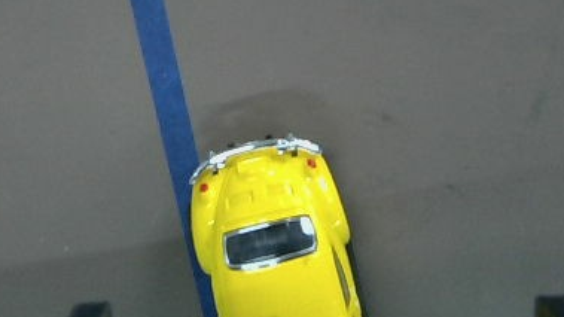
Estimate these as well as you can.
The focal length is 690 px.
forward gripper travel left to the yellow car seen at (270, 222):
32 millimetres
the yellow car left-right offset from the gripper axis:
11 millimetres to the left
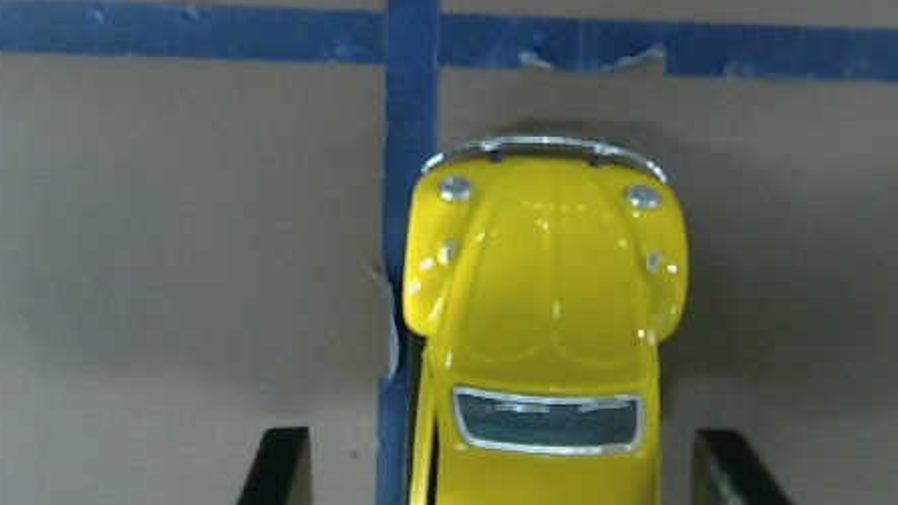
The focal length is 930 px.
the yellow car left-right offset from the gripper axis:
7 millimetres to the right
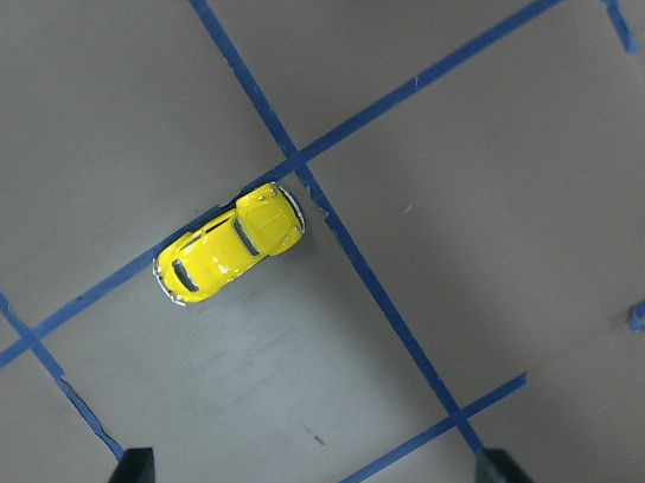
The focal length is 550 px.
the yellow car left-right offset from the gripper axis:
18 millimetres to the left
